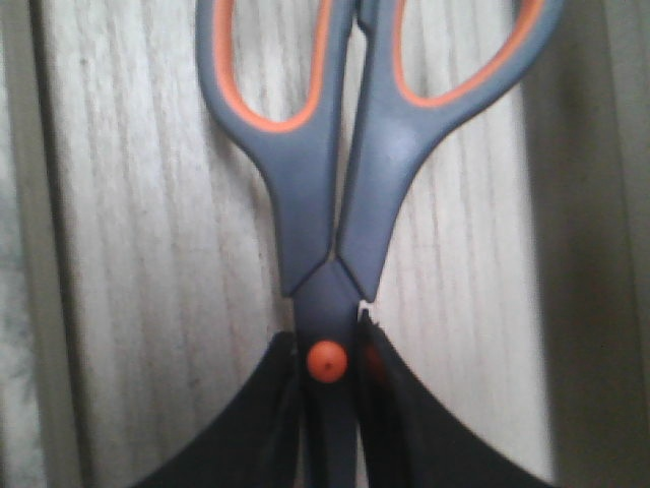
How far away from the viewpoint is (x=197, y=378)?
14.5 centimetres

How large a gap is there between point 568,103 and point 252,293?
14.3 cm

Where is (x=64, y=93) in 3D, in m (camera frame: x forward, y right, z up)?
(0.133, -0.068, 0.037)

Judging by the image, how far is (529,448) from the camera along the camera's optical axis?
189 mm

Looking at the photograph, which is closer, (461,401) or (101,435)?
(101,435)

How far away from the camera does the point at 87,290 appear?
134 mm

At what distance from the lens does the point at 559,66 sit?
0.640 ft

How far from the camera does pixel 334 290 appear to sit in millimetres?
109

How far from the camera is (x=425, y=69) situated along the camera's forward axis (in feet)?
0.572

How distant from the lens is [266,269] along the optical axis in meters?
0.151

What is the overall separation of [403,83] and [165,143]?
0.236 ft

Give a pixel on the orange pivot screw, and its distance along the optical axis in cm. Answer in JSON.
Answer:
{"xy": [325, 360], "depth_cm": 10.5}

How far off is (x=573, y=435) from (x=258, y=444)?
6.76 inches

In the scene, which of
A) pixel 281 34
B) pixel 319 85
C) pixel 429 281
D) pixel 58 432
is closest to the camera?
pixel 319 85

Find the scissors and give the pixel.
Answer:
(335,192)

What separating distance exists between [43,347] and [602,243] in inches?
7.84

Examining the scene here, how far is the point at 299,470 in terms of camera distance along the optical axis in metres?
0.121

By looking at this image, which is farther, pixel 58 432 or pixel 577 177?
pixel 577 177

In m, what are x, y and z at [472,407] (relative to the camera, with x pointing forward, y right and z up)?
(0.180, 0.054, -0.063)
